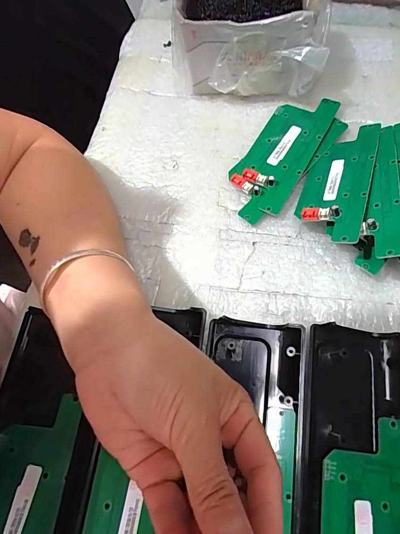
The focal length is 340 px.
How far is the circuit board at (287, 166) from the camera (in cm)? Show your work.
Edges: (331, 100), (239, 216)
Real size ≈ 13.8 cm
Size in pixels = √((331 − 239)² + (216 − 100)²) = 148 px
Depth = focal length × real size ÷ size in pixels = 340 × 13.8 ÷ 148 = 31.7 cm
